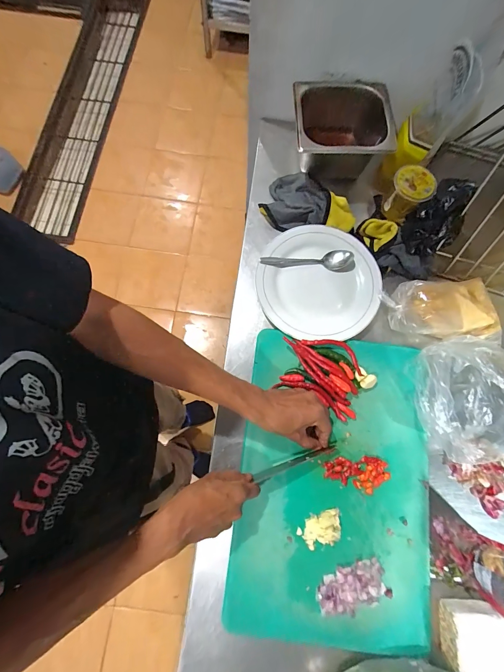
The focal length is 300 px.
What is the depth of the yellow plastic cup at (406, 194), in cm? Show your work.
Edges: (382, 213), (431, 172)
Actual span ≈ 11.2 cm
Span in the image = √((431 − 382)² + (213 − 172)²) = 64 px
Depth = focal length × actual span ÷ span in the image = 300 × 11.2 ÷ 64 = 52.5 cm
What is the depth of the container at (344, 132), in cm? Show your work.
Edges: (296, 132), (395, 132)
Actual span ≈ 18.9 cm
Span in the image = 395 − 296 = 99 px
Depth = focal length × actual span ÷ span in the image = 300 × 18.9 ÷ 99 = 57.3 cm
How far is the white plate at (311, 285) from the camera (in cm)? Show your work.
Edges: (255, 283), (382, 283)
Actual span ≈ 23.0 cm
Span in the image = 382 − 255 = 127 px
Depth = focal length × actual span ÷ span in the image = 300 × 23.0 ÷ 127 = 54.3 cm
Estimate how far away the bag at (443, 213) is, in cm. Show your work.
Edges: (474, 183), (407, 251)
Actual span ≈ 16.0 cm
Span in the image = √((474 − 407)² + (251 − 183)²) = 95 px
Depth = focal length × actual span ÷ span in the image = 300 × 16.0 ÷ 95 = 50.5 cm
